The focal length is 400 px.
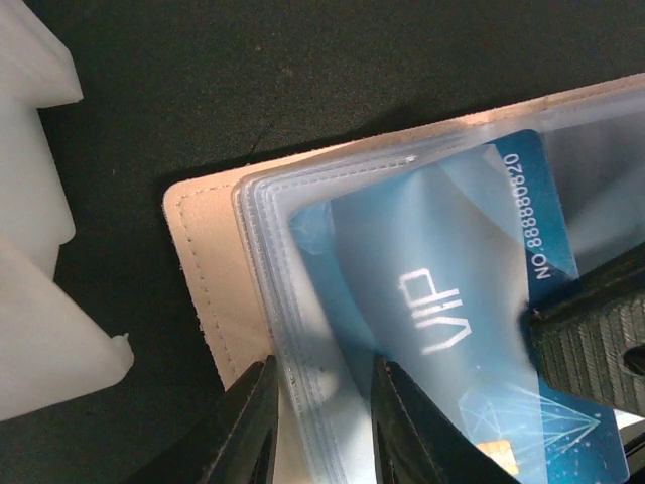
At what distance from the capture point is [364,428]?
9.6 centimetres

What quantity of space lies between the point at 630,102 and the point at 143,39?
12.3 centimetres

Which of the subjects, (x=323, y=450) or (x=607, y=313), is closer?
(x=607, y=313)

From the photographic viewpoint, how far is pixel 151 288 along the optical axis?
90mm

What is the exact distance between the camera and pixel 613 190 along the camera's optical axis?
106 millimetres

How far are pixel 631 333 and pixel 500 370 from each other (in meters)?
0.03

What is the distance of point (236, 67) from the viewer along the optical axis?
0.09 metres

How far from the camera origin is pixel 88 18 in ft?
0.27

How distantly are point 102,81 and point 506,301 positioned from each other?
0.11 metres

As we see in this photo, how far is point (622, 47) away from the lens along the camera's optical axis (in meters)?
0.12

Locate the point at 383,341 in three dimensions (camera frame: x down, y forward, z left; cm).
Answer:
(2.3, 9.3, -1.4)

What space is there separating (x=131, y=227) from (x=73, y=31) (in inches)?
1.68

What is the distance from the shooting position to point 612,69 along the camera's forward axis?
11.8 cm

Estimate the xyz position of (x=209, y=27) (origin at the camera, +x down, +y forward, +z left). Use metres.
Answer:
(-0.049, 0.089, 0.026)

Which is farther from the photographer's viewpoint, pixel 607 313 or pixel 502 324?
pixel 502 324

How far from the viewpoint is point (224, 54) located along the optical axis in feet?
0.30

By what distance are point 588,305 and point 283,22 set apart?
94 mm

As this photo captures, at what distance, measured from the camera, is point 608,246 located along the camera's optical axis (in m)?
0.11

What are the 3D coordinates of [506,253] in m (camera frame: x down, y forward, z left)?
(0.002, 0.095, -0.044)
